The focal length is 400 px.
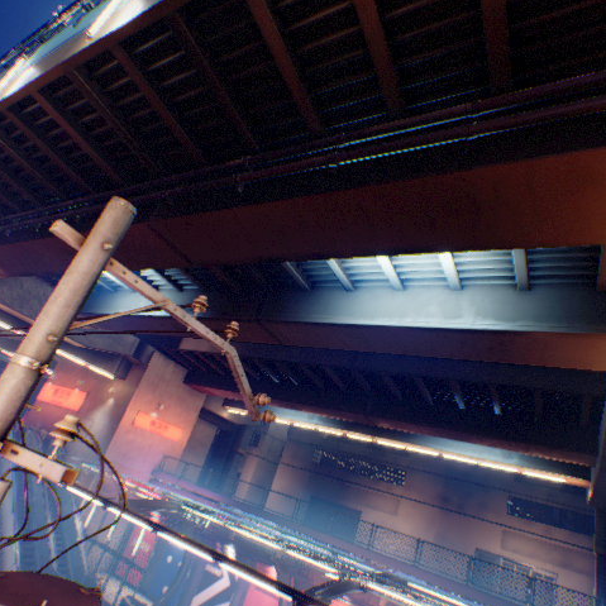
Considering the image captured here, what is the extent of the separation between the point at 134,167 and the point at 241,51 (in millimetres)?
5709

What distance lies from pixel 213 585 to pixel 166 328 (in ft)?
51.1

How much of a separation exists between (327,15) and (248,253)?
568 centimetres

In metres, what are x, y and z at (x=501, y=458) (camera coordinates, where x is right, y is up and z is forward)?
(11.93, -9.40, 23.21)

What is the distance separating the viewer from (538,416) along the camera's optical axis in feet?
60.5

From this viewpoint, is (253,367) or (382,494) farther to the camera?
(382,494)

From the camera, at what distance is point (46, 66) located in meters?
10.7

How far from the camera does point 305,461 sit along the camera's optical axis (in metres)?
46.7

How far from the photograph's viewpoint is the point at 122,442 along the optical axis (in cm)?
2787

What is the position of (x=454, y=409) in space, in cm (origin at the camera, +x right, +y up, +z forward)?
(808, -571, 2087)

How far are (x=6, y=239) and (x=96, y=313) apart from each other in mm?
5711

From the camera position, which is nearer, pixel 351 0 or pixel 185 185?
pixel 351 0

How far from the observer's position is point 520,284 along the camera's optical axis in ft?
35.1

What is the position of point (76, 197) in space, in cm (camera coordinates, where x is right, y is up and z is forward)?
(-806, 365, 1507)

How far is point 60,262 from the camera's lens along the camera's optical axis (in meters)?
16.6

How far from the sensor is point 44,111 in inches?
470

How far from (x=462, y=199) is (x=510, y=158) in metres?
1.02

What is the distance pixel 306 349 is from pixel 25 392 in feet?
69.0

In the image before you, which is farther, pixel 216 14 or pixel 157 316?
pixel 157 316

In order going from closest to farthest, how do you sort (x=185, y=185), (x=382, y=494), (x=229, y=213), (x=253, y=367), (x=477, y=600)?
(x=229, y=213), (x=185, y=185), (x=477, y=600), (x=253, y=367), (x=382, y=494)

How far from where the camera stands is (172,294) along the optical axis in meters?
19.1

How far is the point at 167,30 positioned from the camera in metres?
8.63

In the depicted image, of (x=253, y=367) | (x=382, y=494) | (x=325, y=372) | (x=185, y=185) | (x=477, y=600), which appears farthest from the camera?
(x=382, y=494)
